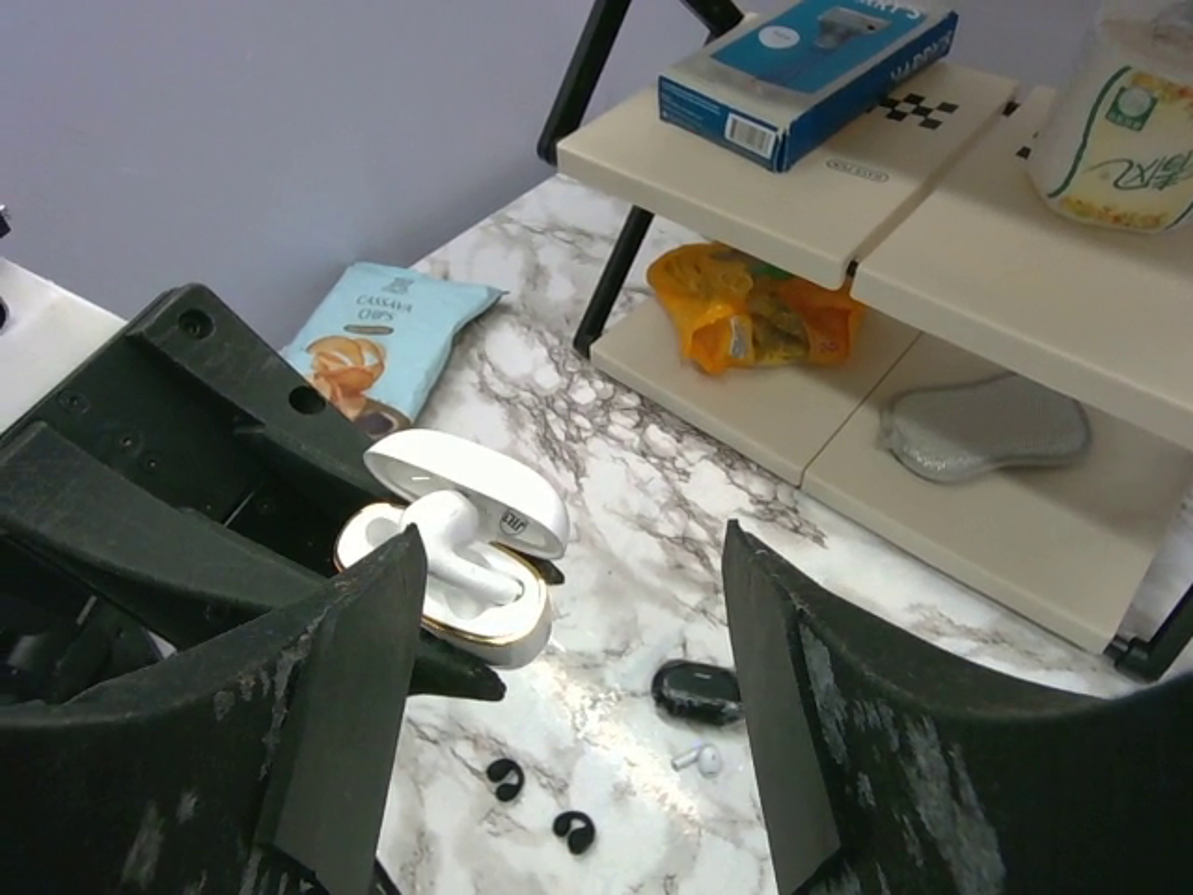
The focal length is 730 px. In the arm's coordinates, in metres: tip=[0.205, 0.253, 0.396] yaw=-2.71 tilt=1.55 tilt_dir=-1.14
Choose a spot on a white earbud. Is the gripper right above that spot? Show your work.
White earbud: pixel (444, 517)
Where the gripper would land: (654, 873)
Gap right in the image ≈ -0.029 m
Gap up in the image ≈ 0.011 m
Image right, in the arm's axes = (cos(yaw), sin(yaw)) = (cos(-2.71), sin(-2.71)) = (-0.908, -0.418)
Image up, in the arm's axes = (-sin(yaw), cos(yaw)) = (0.418, -0.908)
Move = gap right × image right + gap up × image up = -0.029 × (-0.908, -0.418) + 0.011 × (0.418, -0.908) = (0.031, 0.002) m
Target = tip + move = (0.205, 0.253) + (0.031, 0.002) = (0.236, 0.255) m
Distance to move = √(0.031² + 0.002²) = 0.031 m
Lined up (within 0.02 m)? 0.031 ≥ 0.02, so no
